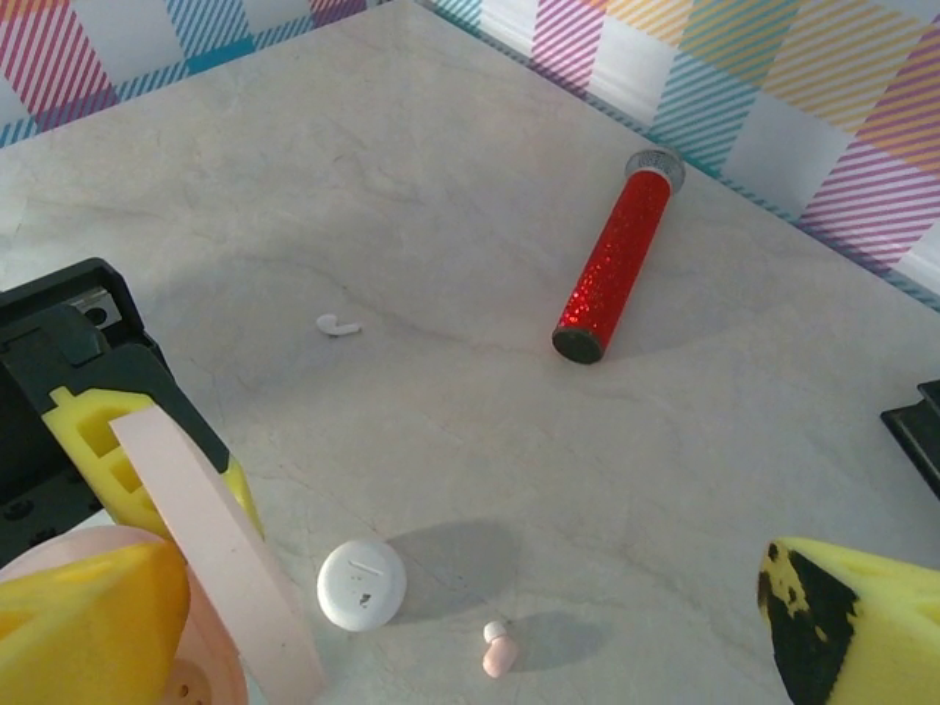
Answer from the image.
**Question:** Looking at the picture, would you say the white earbud at <334, 328> is left or right of the pink earbud at <498, 649>?
[1] right [2] left
**Answer:** [2] left

**Question:** Hey, if I want the gripper to keep clear of the round white case at <362, 583>, should it head down or up in the picture?
[1] up [2] down
**Answer:** [1] up

**Question:** Does the claw lie to the left of the round white case at <362, 583> here?
[1] Yes [2] No
**Answer:** [2] No

**Question:** Using the pink earbud at <498, 649> as the anchor, which vertical direction in the image is the white earbud at <334, 328>? Choose up or down.
[1] down [2] up
**Answer:** [2] up

